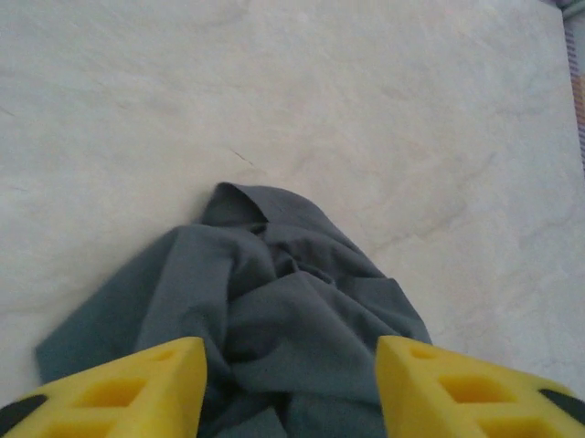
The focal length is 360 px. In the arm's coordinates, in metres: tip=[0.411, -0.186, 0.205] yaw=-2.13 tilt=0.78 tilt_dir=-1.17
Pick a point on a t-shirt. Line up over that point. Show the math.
T-shirt: pixel (292, 310)
Spot straight below the gripper: (183, 316)
Gap right in the picture ≈ 0.061 m
Gap up in the picture ≈ 0.000 m
Picture right, in the arm's axes = (cos(yaw), sin(yaw)) = (cos(-2.13), sin(-2.13)) = (-0.531, -0.848)
Picture up, in the arm's axes = (-sin(yaw), cos(yaw)) = (0.848, -0.531)
Move = gap right × picture right + gap up × picture up = 0.061 × (-0.531, -0.848) + 0.000 × (0.848, -0.531) = (-0.032, -0.052) m
New position = tip + move = (0.411, -0.186) + (-0.032, -0.052) = (0.379, -0.238) m
Length of the move = √((-0.032)² + (-0.052)²) = 0.061 m
Lined up already (within 0.02 m)? 0.061 ≥ 0.02, so no
